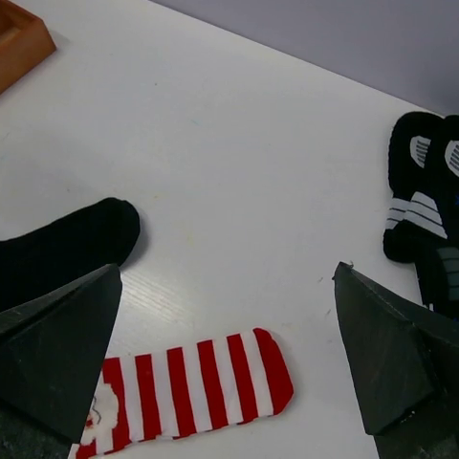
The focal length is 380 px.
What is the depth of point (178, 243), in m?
0.430
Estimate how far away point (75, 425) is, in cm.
11.0
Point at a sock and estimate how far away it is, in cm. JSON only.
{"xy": [179, 392], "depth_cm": 35.7}
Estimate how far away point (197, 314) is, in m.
0.396
